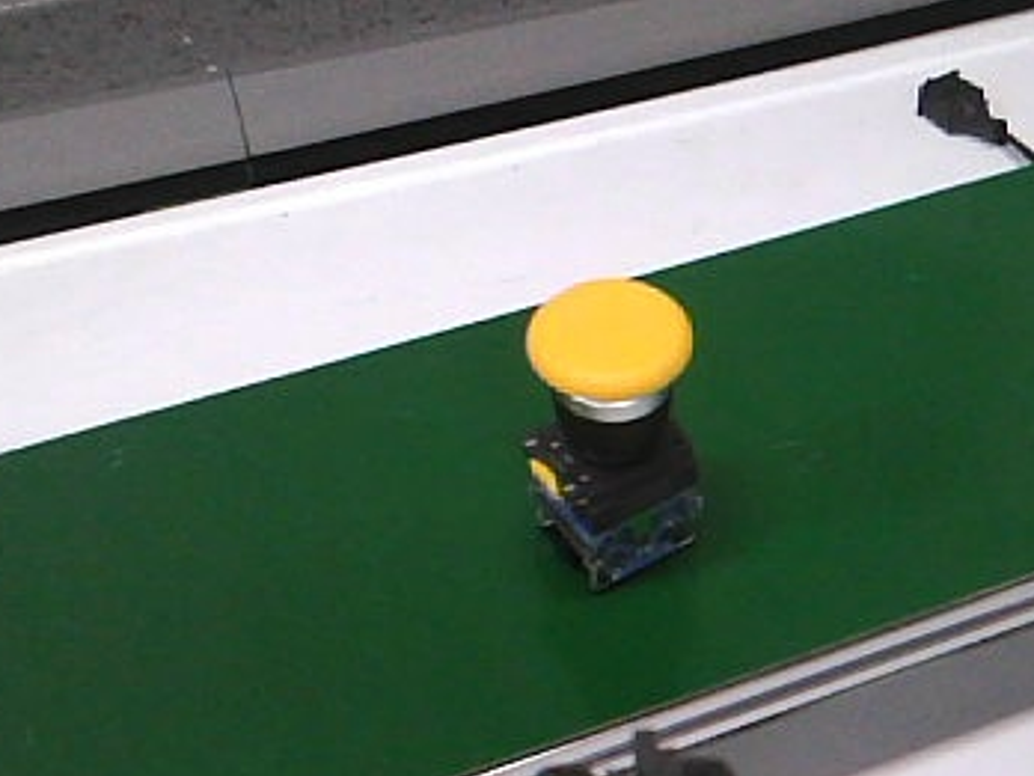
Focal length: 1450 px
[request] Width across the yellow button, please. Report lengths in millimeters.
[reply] 36 mm.
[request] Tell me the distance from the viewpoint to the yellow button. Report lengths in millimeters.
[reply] 320 mm.
